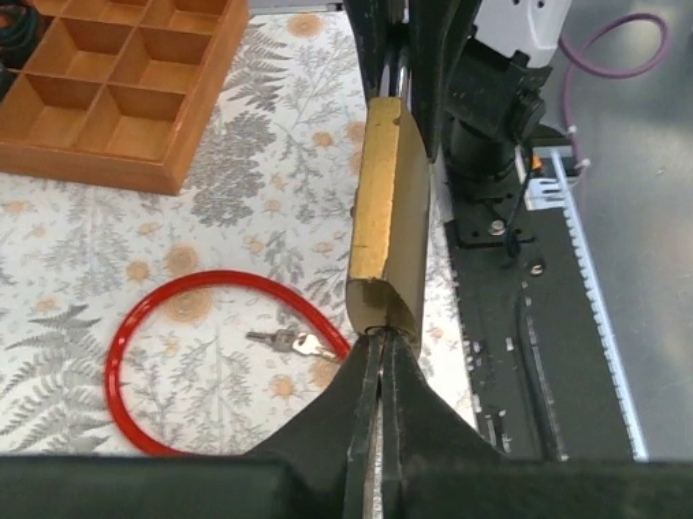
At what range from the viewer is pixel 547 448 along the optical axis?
0.444 meters

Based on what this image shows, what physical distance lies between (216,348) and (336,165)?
21.5cm

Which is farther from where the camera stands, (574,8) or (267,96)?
(574,8)

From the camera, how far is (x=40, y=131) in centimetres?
61.4

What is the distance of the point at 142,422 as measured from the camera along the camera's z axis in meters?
0.469

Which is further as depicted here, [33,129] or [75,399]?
[33,129]

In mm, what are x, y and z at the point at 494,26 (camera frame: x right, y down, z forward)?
(111, -175, 437)

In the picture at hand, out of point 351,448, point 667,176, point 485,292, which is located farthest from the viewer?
point 667,176

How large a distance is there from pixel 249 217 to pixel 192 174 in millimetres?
80

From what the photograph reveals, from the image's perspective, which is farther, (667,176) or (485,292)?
(667,176)

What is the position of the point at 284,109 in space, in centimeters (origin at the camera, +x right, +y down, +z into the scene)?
(-6.3, -15.7, 62.7)

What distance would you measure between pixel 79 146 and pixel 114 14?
0.219 meters

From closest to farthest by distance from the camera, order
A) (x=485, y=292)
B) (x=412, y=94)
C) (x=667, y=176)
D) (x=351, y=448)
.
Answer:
(x=351, y=448)
(x=412, y=94)
(x=485, y=292)
(x=667, y=176)

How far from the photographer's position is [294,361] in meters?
0.490

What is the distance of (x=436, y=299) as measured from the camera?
1.679ft

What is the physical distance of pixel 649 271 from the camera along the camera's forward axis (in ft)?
1.697

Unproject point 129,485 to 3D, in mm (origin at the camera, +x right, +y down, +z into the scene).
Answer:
(-12, 13, 34)

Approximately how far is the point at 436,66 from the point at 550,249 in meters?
0.402

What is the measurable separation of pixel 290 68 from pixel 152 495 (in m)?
0.664

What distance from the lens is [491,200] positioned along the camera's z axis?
54.8 cm

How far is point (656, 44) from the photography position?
2.180 feet

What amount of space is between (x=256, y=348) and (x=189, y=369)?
5.6cm

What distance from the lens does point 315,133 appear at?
610 millimetres
